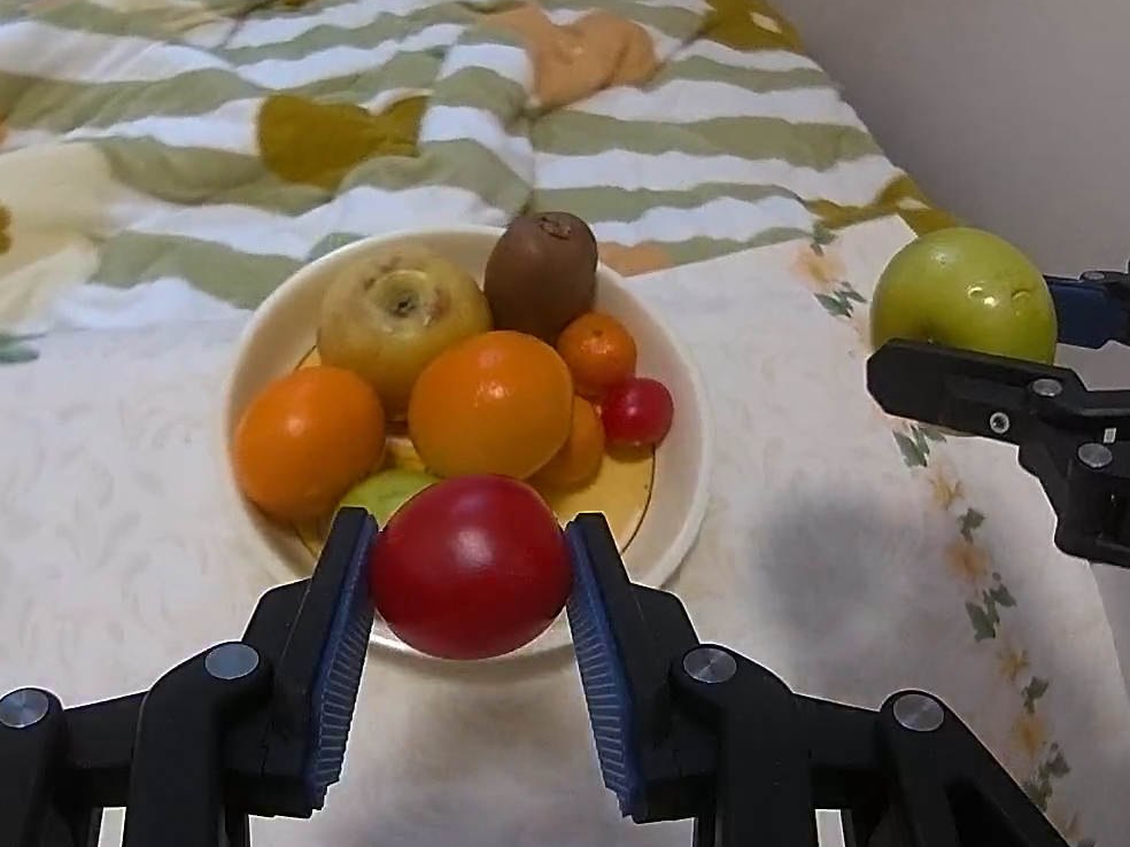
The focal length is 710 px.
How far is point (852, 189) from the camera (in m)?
0.731
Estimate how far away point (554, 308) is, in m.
0.297
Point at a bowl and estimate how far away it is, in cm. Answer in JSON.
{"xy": [680, 383], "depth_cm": 29.7}
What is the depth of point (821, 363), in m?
0.349
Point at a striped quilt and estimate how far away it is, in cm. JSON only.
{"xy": [203, 108], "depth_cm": 68.7}
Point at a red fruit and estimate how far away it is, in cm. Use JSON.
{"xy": [473, 567], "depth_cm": 10.3}
